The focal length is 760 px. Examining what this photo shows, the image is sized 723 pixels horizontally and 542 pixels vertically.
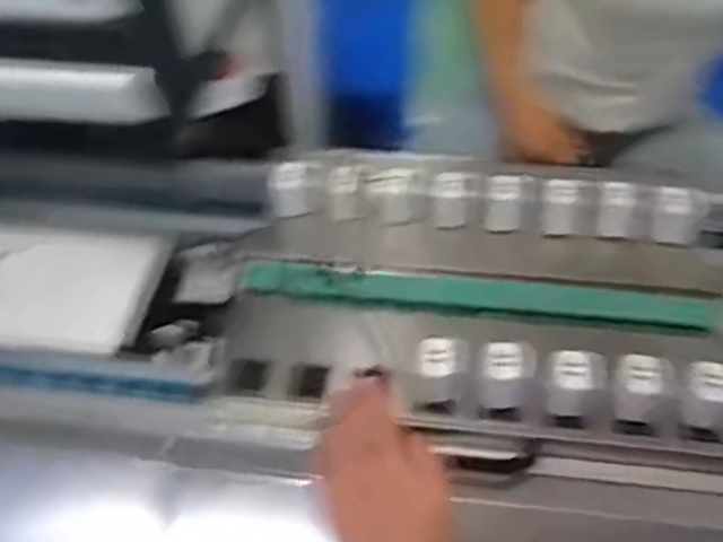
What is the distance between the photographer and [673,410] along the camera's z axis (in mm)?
677

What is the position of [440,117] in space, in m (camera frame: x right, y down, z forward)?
(0.166, -0.323, 1.593)

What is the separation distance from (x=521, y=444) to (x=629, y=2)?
0.559 m

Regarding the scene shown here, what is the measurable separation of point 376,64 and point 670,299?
2.977 ft

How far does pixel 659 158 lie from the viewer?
1.208 metres

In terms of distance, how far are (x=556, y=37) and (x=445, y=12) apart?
1.766 ft

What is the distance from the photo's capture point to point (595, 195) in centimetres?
83.3

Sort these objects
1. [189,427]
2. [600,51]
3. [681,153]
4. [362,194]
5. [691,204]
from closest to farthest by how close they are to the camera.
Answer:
[189,427] < [691,204] < [362,194] < [600,51] < [681,153]

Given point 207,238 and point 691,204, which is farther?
point 207,238

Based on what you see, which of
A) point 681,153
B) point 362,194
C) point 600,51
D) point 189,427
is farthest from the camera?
point 681,153

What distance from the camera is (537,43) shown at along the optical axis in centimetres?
101.9

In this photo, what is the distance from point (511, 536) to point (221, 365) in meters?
0.491

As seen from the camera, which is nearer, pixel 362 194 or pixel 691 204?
pixel 691 204

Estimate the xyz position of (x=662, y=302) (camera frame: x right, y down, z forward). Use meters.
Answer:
(0.315, 0.033, 0.791)

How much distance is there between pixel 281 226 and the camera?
2.835 ft

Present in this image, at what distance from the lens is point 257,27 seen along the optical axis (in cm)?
92.3

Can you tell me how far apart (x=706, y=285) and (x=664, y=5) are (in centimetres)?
33.9

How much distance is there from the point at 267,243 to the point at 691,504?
50.5 centimetres

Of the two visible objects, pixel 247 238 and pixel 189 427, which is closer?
pixel 189 427

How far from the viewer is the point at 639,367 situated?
2.186ft

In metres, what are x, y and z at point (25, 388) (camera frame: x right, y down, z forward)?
(-0.339, 0.119, 0.761)

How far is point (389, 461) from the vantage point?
648 millimetres

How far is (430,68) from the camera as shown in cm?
155.1
